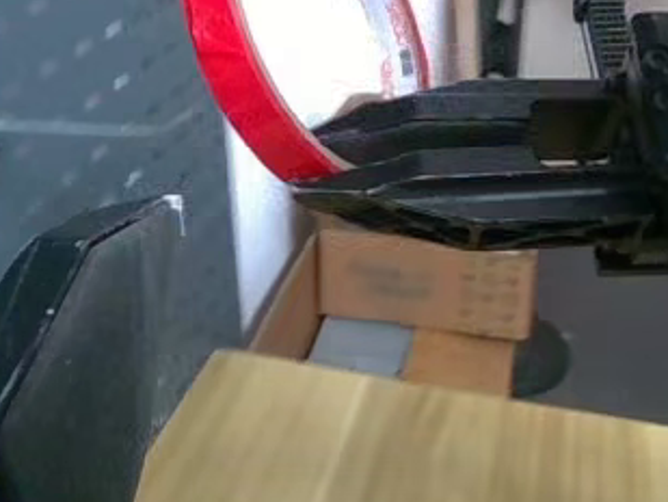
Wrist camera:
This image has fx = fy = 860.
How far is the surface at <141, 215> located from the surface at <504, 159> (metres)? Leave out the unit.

0.087

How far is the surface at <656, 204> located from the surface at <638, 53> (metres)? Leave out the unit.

0.031

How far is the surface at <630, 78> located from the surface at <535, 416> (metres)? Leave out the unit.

0.318

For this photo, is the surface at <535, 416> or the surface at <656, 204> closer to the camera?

surface at <656, 204>

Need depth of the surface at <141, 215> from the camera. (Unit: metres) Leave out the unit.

0.097

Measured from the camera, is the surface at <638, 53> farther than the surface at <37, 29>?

No.

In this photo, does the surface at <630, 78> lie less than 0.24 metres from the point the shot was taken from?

Yes.

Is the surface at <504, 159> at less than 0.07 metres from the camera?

No.

